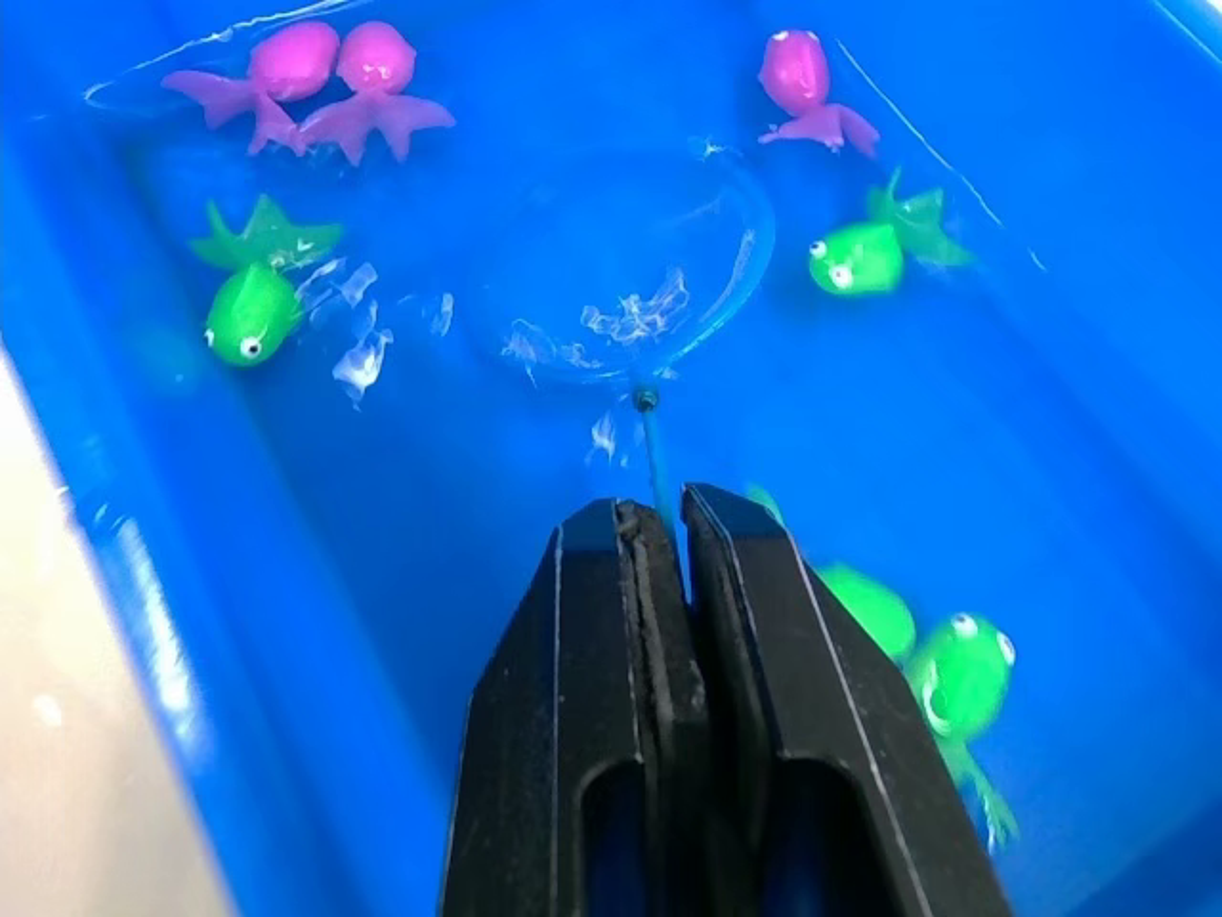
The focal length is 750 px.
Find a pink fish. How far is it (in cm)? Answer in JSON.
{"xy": [375, 67], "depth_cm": 17.8}
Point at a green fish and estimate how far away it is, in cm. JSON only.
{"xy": [860, 258], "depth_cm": 16.8}
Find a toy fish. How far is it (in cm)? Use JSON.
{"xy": [291, 65], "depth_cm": 17.6}
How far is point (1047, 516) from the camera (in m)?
0.17
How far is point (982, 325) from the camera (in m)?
0.18
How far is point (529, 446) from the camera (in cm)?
15.9
